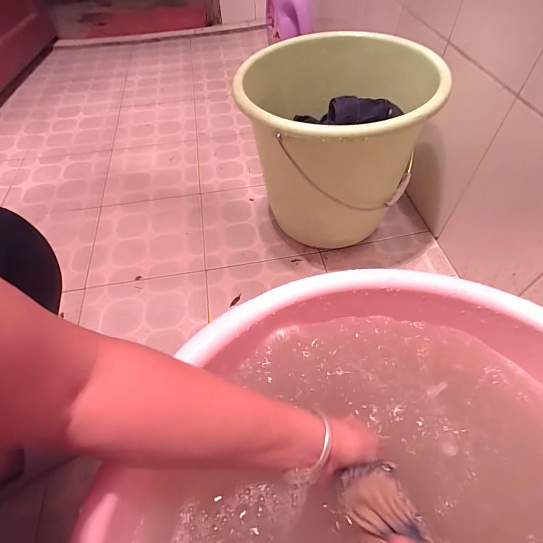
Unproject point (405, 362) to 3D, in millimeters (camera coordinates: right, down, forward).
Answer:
(164, 113, 404)

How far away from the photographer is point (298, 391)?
1.282ft

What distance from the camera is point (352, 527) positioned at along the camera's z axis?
1.043 feet

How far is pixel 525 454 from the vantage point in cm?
35.0

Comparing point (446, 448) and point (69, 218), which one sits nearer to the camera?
point (446, 448)

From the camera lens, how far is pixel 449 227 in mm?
644

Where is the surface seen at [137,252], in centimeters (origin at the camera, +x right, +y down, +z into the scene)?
(-29.7, -4.2, 72.5)

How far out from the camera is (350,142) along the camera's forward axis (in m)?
0.440

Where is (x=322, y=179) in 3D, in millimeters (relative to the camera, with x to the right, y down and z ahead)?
(82, -149, 532)

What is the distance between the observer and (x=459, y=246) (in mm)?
619

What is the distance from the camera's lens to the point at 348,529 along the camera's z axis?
315 millimetres

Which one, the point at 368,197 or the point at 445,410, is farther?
the point at 368,197

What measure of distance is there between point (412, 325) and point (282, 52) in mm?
545

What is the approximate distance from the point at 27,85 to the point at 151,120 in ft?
1.704

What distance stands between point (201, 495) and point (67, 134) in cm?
107.3

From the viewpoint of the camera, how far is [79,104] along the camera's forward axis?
3.567 ft

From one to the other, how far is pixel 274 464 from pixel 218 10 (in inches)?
77.54

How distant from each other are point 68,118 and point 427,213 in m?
1.094

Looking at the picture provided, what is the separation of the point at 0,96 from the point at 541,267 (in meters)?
1.465

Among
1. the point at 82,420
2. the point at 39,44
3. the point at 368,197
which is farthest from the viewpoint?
the point at 39,44

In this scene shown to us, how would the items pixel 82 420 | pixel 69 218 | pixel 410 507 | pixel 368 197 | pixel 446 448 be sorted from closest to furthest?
pixel 82 420 → pixel 410 507 → pixel 446 448 → pixel 368 197 → pixel 69 218

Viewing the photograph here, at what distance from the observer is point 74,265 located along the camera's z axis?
70.2 centimetres
